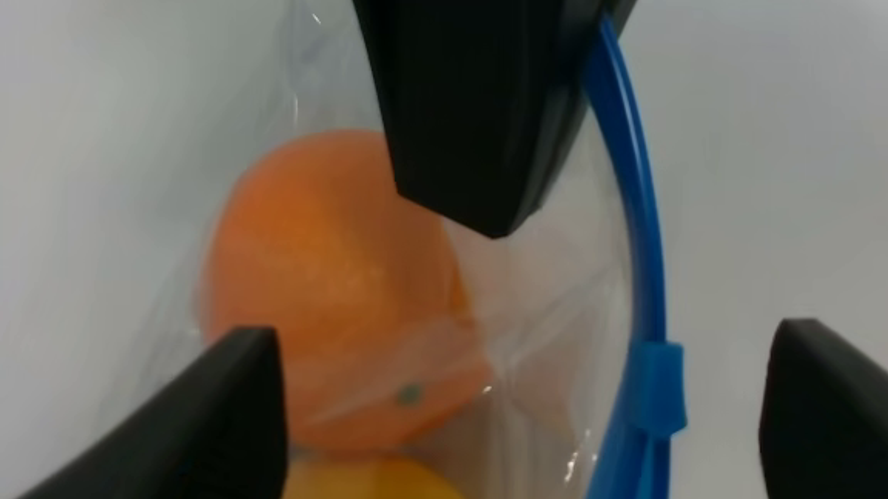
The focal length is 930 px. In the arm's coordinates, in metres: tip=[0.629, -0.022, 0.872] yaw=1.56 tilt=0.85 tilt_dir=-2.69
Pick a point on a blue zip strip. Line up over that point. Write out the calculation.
Blue zip strip: pixel (628, 487)
Spot straight below the gripper: (746, 432)
Offset right in the picture ~ 0.021 m, after correcting for the viewing angle (in raw pixels, the point is left of the landing spot)
Offset up in the picture ~ -0.012 m
Picture right, in the arm's axes = (cos(yaw), sin(yaw)) = (cos(1.56), sin(1.56)) = (0.011, 1.000)
Picture up, in the arm's axes = (-sin(yaw), cos(yaw)) = (-1.000, 0.011)
Move = offset right * picture right + offset up * picture up = 0.021 * (0.011, 1.000) + (-0.012) * (-1.000, 0.011) = (0.012, 0.021) m
Goal = tip + move = (0.629, -0.022) + (0.012, 0.021) = (0.641, -0.001) m
Distance to move = sqrt(0.012**2 + 0.021**2) = 0.024 m
Lined up before moving (within 0.02 m)? 0.024 >= 0.02, so no
